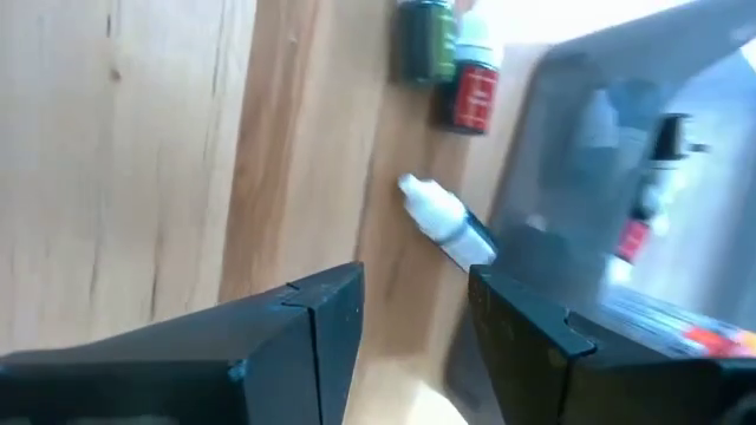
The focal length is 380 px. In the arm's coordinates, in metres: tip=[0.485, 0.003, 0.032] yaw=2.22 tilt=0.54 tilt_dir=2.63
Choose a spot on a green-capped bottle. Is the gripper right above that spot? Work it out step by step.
Green-capped bottle: pixel (427, 38)
Where the gripper would land: (367, 250)
Offset right in the picture ≈ 0.010 m
Offset up in the picture ≈ 0.070 m
Picture right, in the arm's axes = (cos(yaw), sin(yaw)) = (cos(2.22), sin(2.22)) = (-0.605, 0.797)
Picture up, in the arm's axes = (-sin(yaw), cos(yaw)) = (-0.797, -0.605)
Move = offset right × picture right + offset up × picture up = 0.010 × (-0.605, 0.797) + 0.070 × (-0.797, -0.605) = (-0.062, -0.034) m
Target = tip + move = (0.485, 0.003) + (-0.062, -0.034) = (0.423, -0.031) m
Length of the move = √((-0.062)² + (-0.034)²) = 0.071 m
Lined up (within 0.02 m)? 0.071 ≥ 0.02, so no
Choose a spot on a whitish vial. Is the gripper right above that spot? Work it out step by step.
Whitish vial: pixel (447, 227)
Where the gripper would land: (367, 250)
Offset right in the picture ≈ 0.026 m
Offset up in the picture ≈ 0.009 m
Picture right, in the arm's axes = (cos(yaw), sin(yaw)) = (cos(2.22), sin(2.22)) = (-0.605, 0.797)
Picture up, in the arm's axes = (-sin(yaw), cos(yaw)) = (-0.797, -0.605)
Move = offset right × picture right + offset up × picture up = 0.026 × (-0.605, 0.797) + 0.009 × (-0.797, -0.605) = (-0.023, 0.015) m
Target = tip + move = (0.485, 0.003) + (-0.023, 0.015) = (0.462, 0.018) m
Length of the move = √((-0.023)² + 0.015²) = 0.027 m
Lined up (within 0.02 m)? 0.027 ≥ 0.02, so no
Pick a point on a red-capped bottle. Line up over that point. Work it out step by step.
Red-capped bottle: pixel (474, 97)
Where the gripper would land: (367, 250)
Offset right in the picture ≈ 0.031 m
Offset up in the picture ≈ 0.054 m
Picture right, in the arm's axes = (cos(yaw), sin(yaw)) = (cos(2.22), sin(2.22)) = (-0.605, 0.797)
Picture up, in the arm's axes = (-sin(yaw), cos(yaw)) = (-0.797, -0.605)
Move = offset right × picture right + offset up × picture up = 0.031 × (-0.605, 0.797) + 0.054 × (-0.797, -0.605) = (-0.062, -0.008) m
Target = tip + move = (0.485, 0.003) + (-0.062, -0.008) = (0.423, -0.005) m
Length of the move = √((-0.062)² + (-0.008)²) = 0.063 m
Lined up to begin with (within 0.02 m)? 0.063 ≥ 0.02, so no
